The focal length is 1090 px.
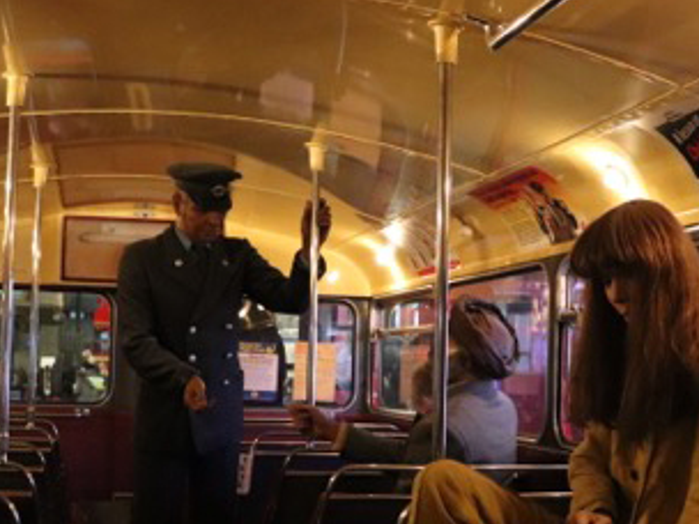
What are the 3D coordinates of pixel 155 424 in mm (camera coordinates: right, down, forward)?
(-714, 598, 4000)

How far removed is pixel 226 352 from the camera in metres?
4.15

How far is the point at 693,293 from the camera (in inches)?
99.9

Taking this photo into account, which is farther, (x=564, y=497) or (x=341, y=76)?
(x=341, y=76)

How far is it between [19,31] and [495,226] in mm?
3213

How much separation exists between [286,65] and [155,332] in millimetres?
1323

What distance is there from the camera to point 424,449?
162 inches

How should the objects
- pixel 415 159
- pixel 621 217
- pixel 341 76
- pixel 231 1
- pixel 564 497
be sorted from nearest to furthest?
pixel 621 217 < pixel 564 497 < pixel 231 1 < pixel 341 76 < pixel 415 159

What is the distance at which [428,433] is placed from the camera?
13.6 ft

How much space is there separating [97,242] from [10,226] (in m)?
3.61

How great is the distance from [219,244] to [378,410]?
520cm

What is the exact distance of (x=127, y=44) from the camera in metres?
4.56

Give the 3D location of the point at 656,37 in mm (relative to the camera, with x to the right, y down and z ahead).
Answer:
(1055, -769, 3731)

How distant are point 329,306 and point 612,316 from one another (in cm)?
647

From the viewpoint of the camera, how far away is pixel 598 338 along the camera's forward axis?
2.81 meters

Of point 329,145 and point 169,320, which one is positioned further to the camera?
point 329,145

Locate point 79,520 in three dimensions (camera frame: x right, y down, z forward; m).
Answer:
(-1.57, 1.51, 6.33)

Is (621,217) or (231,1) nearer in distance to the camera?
(621,217)

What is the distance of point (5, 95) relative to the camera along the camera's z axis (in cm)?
533

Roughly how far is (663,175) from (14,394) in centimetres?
560

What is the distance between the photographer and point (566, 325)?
232 inches

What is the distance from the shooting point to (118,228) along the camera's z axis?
8425mm

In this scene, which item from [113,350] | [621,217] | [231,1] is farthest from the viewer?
[113,350]
